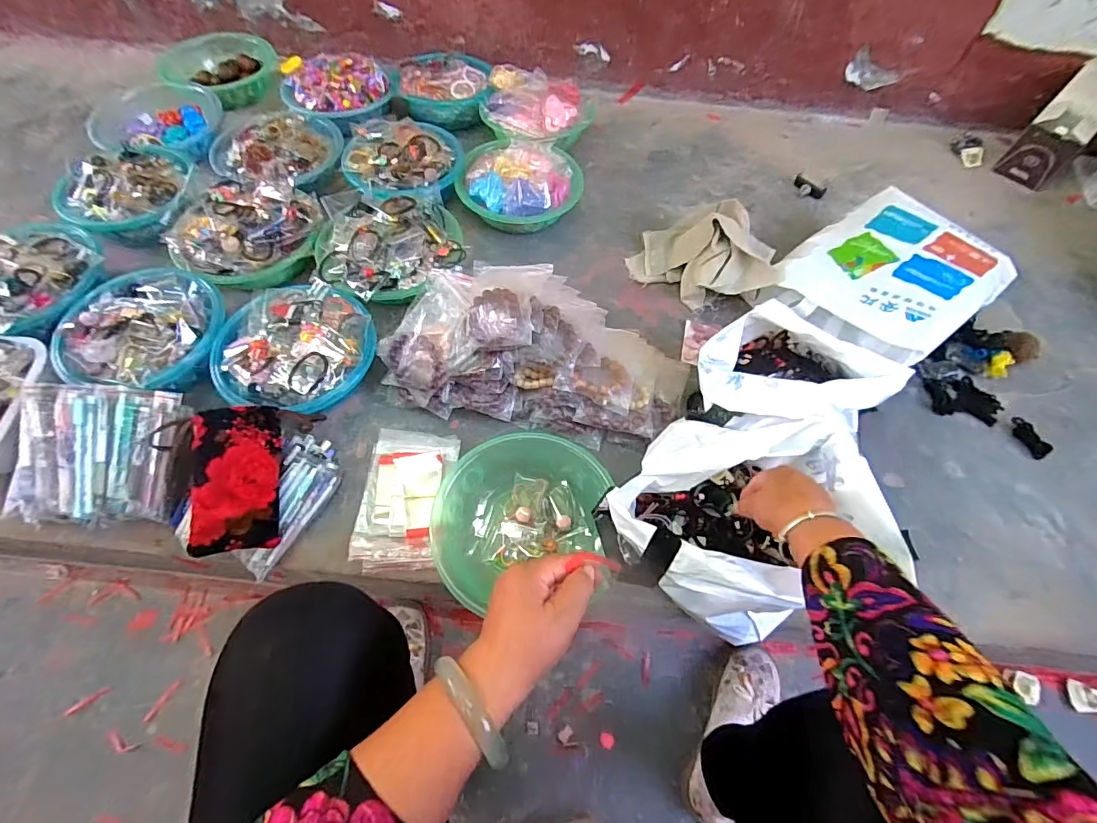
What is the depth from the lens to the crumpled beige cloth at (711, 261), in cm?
86.1
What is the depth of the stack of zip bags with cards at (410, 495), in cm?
65.1
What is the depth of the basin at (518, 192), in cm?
91.3
